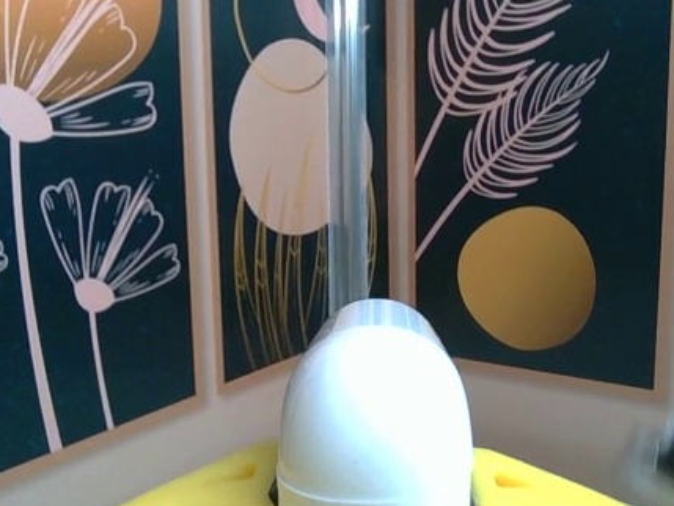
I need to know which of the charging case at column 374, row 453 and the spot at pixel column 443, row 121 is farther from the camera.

spot at pixel column 443, row 121

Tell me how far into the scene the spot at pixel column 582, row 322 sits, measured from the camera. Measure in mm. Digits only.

725

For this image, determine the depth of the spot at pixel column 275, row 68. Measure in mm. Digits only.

772

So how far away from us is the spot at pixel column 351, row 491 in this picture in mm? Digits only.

61

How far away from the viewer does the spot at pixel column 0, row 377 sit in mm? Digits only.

527

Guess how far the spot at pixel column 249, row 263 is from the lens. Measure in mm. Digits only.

757

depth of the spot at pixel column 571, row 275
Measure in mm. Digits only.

727

